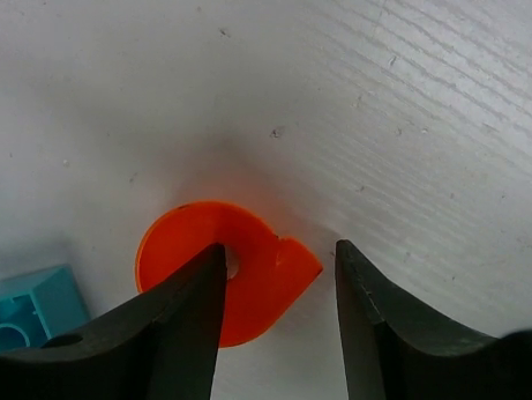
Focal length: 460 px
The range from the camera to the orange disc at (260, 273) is 14.7 centimeters.
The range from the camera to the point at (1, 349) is 15.1 centimeters.
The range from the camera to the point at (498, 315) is 15.1 centimeters.
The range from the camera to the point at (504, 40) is 13.1 centimeters.
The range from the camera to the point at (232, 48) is 14.1 centimeters.
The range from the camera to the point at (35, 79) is 15.0 centimeters.
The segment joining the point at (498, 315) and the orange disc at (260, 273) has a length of 8.3 centimeters.
